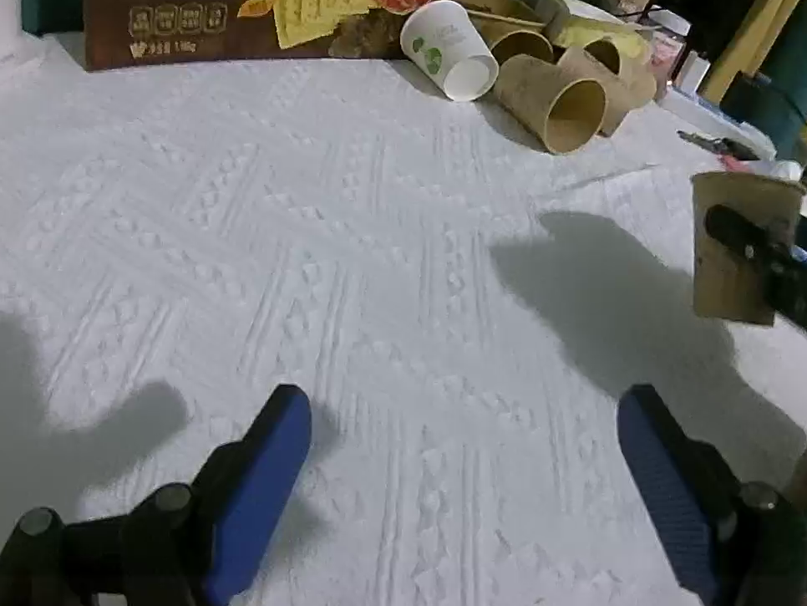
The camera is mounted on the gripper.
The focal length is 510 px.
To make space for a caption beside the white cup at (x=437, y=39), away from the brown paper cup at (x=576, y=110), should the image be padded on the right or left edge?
Left.
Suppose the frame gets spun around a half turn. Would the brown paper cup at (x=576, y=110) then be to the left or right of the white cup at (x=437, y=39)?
Left.
